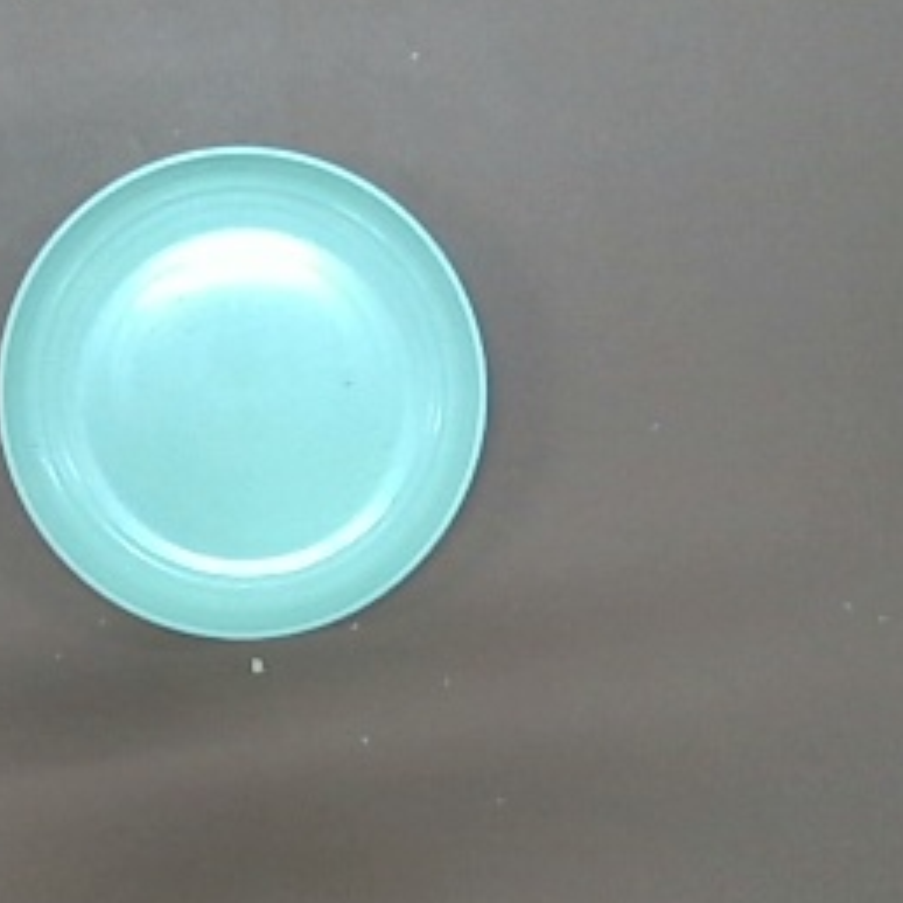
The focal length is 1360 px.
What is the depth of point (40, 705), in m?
0.597
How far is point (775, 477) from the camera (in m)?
0.581
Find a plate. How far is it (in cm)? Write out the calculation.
Location: (243, 369)
Opposite edges: (241, 148), (241, 638)
Apparent size = 638 - 148 = 490 px
Actual size: about 20.0 cm
Distance from the camera = focal length * actual size / apparent size = 1360 * 20.0 / 490 = 55.5 cm
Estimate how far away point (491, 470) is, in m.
0.580
